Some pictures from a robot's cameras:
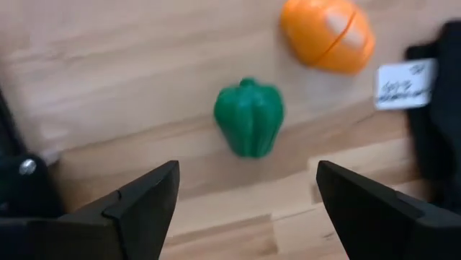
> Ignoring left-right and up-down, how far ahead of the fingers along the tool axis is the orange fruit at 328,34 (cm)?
6.6
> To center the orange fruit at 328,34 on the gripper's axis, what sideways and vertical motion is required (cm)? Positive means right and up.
[+5.2, +6.3]
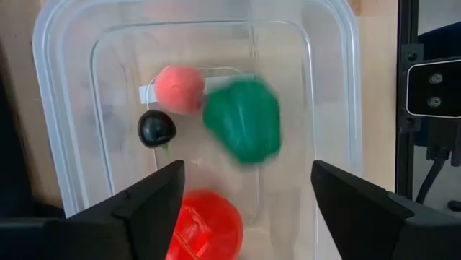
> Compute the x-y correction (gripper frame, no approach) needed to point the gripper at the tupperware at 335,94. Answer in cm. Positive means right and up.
[+8.1, +1.7]
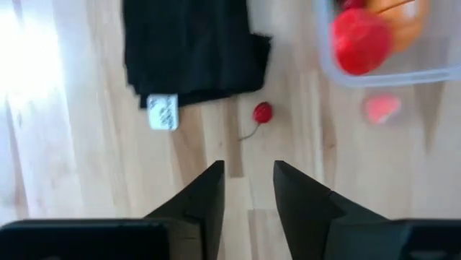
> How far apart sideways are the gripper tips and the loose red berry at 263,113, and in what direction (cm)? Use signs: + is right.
+2.2
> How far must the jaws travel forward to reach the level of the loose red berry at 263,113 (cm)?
14.2
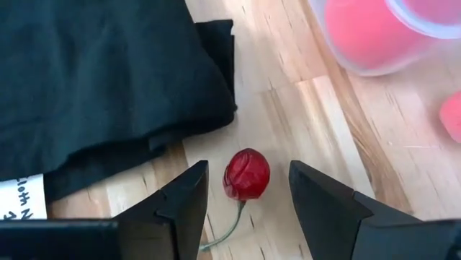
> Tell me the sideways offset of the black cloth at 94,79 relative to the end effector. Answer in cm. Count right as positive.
-7.6
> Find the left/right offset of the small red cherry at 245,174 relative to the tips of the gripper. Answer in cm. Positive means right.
-0.4
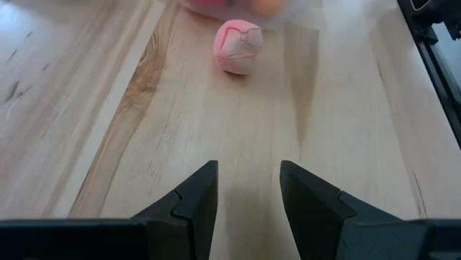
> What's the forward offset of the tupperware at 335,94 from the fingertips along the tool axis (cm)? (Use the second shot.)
10.9
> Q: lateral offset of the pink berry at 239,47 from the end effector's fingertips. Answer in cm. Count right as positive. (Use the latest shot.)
-0.6
